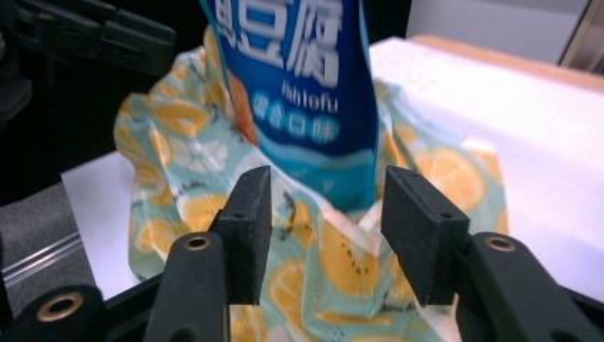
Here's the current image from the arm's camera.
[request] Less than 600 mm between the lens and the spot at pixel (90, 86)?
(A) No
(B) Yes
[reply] (A)
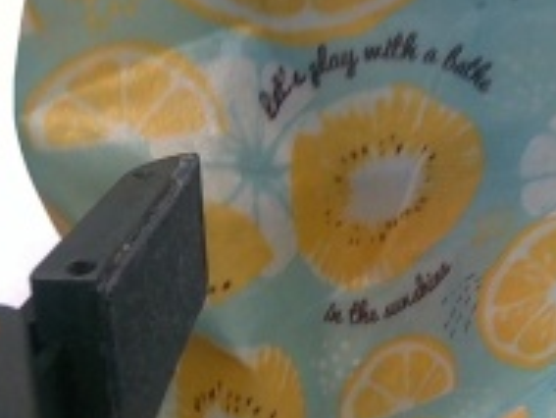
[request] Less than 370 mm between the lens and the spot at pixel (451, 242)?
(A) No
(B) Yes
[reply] (B)
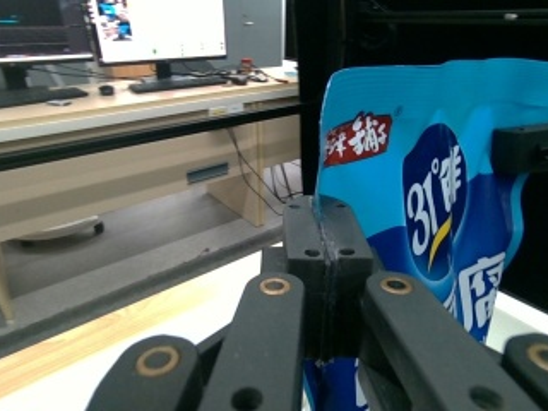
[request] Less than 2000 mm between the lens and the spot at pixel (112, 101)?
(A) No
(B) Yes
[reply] (B)
